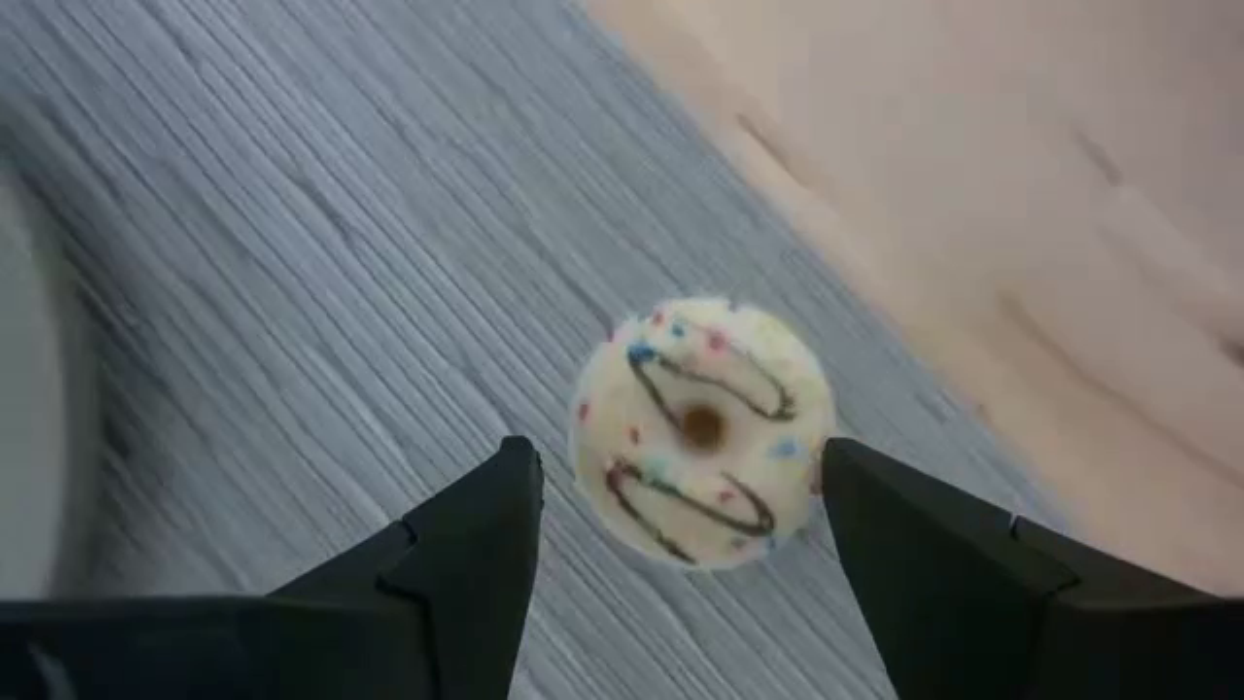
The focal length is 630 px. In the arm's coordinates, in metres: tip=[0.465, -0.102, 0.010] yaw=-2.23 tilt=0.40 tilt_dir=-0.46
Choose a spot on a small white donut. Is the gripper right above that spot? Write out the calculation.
Small white donut: pixel (702, 428)
Spot straight below the gripper: (684, 458)
Gap right in the image ≈ 0.004 m
Gap up in the image ≈ 0.005 m
Image right, in the arm's axes = (cos(yaw), sin(yaw)) = (cos(-2.23), sin(-2.23)) = (-0.612, -0.790)
Image up, in the arm's axes = (-sin(yaw), cos(yaw)) = (0.790, -0.612)
Move = gap right × image right + gap up × image up = 0.004 × (-0.612, -0.790) + 0.005 × (0.790, -0.612) = (0.002, -0.006) m
New position = tip + move = (0.465, -0.102) + (0.002, -0.006) = (0.467, -0.108) m
Distance to move = √(0.002² + (-0.006)²) = 0.006 m
Lined up (within 0.02 m)? 0.006 < 0.02, so yes
